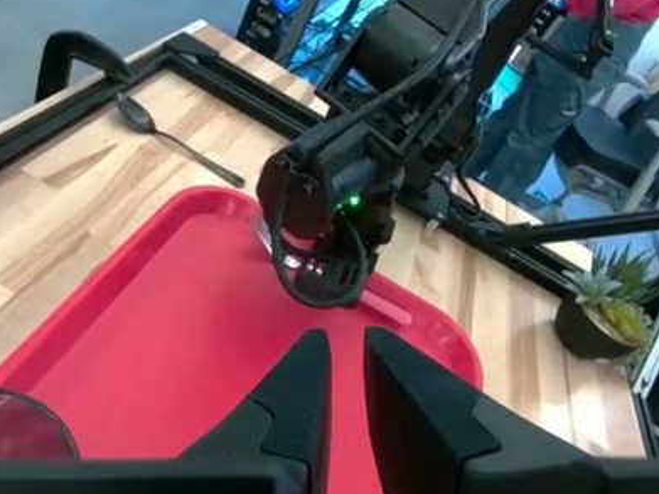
Operator: Guess how far the spoon at [137, 113] is from the lens. A rough figure will do.
Robot: 62 centimeters
Operator: Which one is more in the foreground, the surface at [98, 36] or the black clamp at [63, 58]?
Robot: the black clamp at [63, 58]
Operator: Which of these is closer to the viewer: the surface at [570, 41] or the surface at [632, 397]?
Robot: the surface at [632, 397]
Operator: depth from camera for the surface at [98, 285]
A rough figure will do.
Robot: 42 centimeters
Operator: Distance of the surface at [622, 476] from the lens? A rough figure will do.
Robot: 4 centimeters
Operator: From this vantage point, how far off is the surface at [199, 351]? A rough figure will do.
Robot: 45 centimeters
